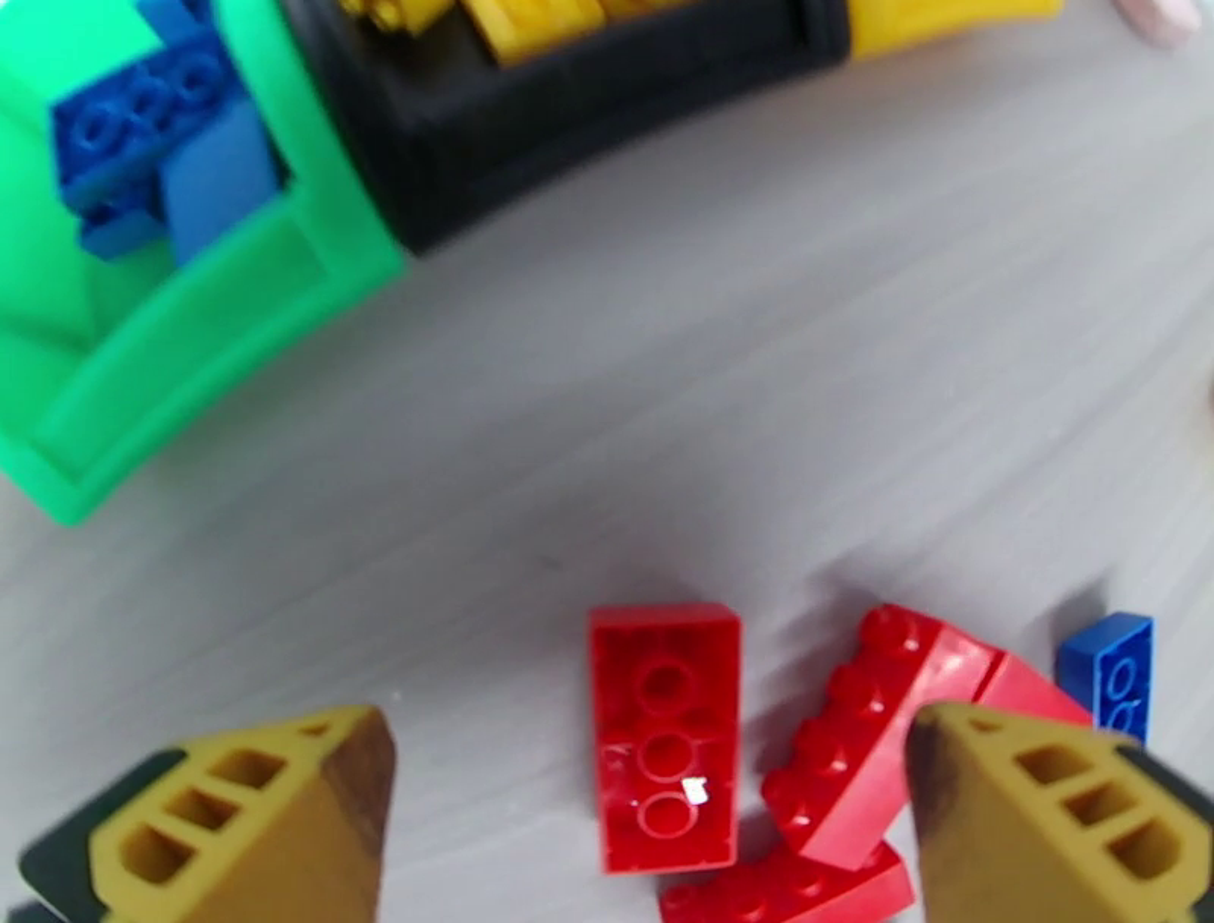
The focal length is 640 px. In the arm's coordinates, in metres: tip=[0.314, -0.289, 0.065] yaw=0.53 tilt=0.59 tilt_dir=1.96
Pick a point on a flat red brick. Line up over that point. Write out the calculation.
Flat red brick: pixel (666, 732)
Spot straight below the gripper: (629, 689)
Gap right in the image: about 0.008 m
Gap up in the image: about -0.010 m
Image right, in the arm's axes = (cos(yaw), sin(yaw)) = (cos(0.53), sin(0.53)) = (0.863, 0.506)
Image up, in the arm's axes = (-sin(yaw), cos(yaw)) = (-0.506, 0.863)
Move = gap right * image right + gap up * image up = 0.008 * (0.863, 0.506) + (-0.010) * (-0.506, 0.863) = (0.012, -0.005) m
Goal = tip + move = (0.314, -0.289) + (0.012, -0.005) = (0.326, -0.294) m
Distance to move = sqrt(0.012^2 + (-0.005)^2) = 0.013 m
Lined up before the move (within 0.02 m)? 0.013 < 0.02, so yes
